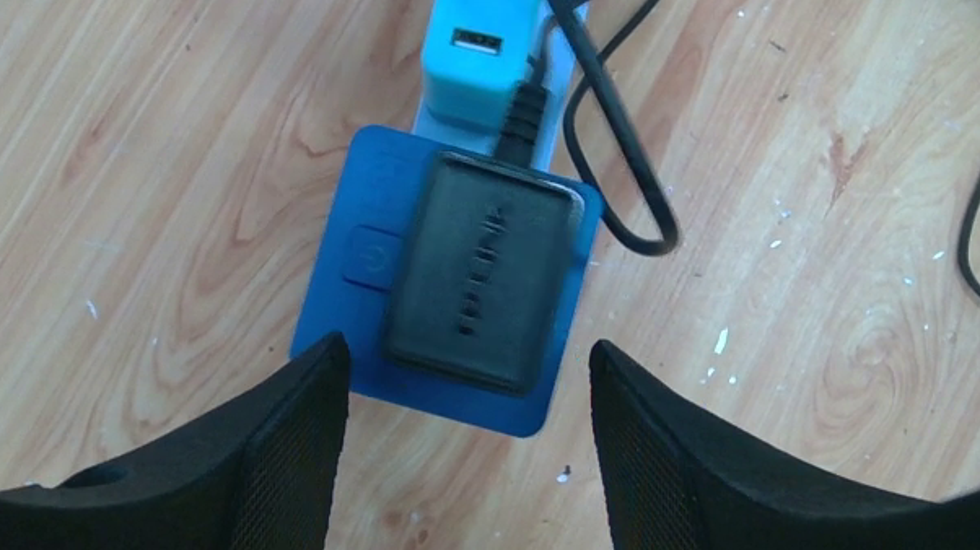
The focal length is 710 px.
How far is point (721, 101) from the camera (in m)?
0.245
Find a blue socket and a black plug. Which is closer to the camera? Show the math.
Blue socket: pixel (342, 314), depth: about 15.3 cm
Black plug: pixel (481, 270), depth: about 10.9 cm
Comparison: 10.9 < 15.3
Answer: black plug
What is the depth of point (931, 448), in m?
0.230
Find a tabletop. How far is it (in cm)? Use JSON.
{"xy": [13, 124], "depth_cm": 25.7}
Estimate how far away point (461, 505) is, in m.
0.235
